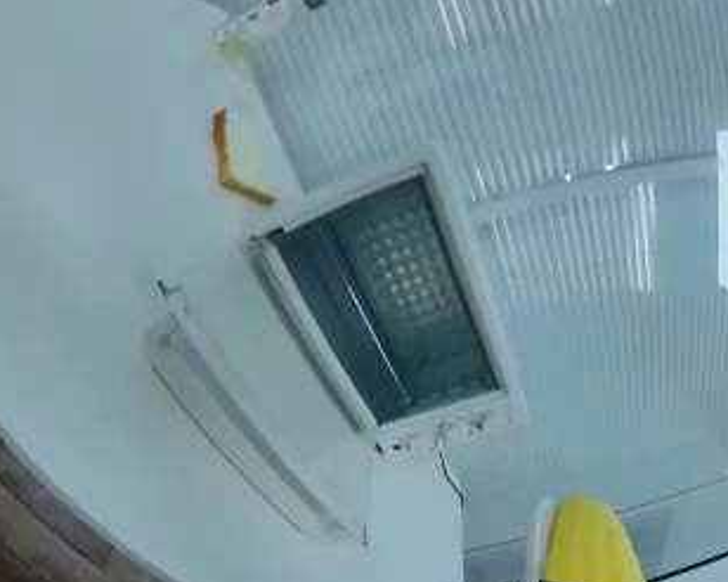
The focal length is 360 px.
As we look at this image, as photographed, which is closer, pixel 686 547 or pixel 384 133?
pixel 384 133

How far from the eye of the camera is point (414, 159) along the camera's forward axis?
1.389ft

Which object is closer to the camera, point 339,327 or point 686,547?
point 339,327

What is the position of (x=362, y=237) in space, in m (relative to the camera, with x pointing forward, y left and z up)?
(0.732, 0.004, 0.101)

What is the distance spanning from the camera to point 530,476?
0.878m

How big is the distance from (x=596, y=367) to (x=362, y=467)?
23.75 inches

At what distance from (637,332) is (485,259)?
40.4 centimetres

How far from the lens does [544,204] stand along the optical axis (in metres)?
0.636

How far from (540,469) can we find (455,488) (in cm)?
27.0

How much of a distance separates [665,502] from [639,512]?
107mm

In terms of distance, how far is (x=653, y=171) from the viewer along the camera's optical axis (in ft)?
1.817

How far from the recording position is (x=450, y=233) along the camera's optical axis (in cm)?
44.0

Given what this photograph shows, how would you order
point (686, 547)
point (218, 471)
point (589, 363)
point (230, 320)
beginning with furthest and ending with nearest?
point (686, 547) > point (589, 363) > point (230, 320) > point (218, 471)

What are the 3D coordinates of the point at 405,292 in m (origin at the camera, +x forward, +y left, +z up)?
(0.747, -0.081, -0.001)

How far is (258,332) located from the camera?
1.552 ft

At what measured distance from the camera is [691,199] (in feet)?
1.813

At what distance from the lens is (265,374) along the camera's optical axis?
44.9 centimetres
